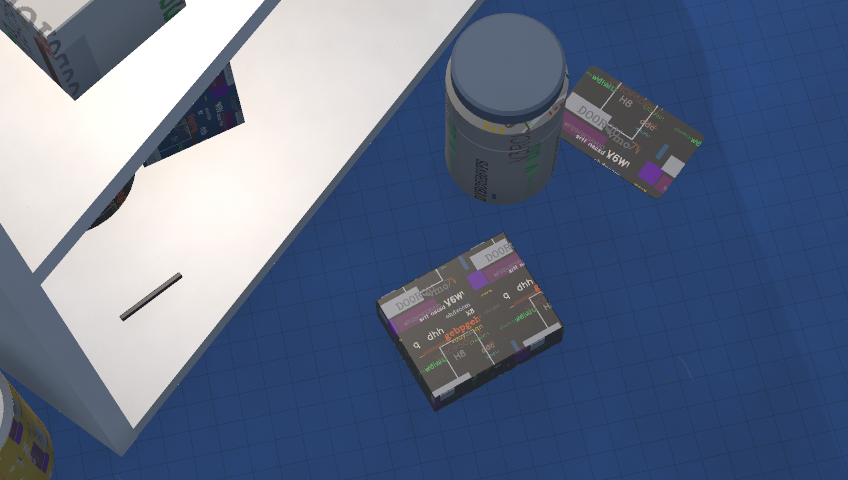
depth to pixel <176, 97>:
775 millimeters
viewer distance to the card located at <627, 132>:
1068 millimeters
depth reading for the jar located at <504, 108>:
934 millimeters
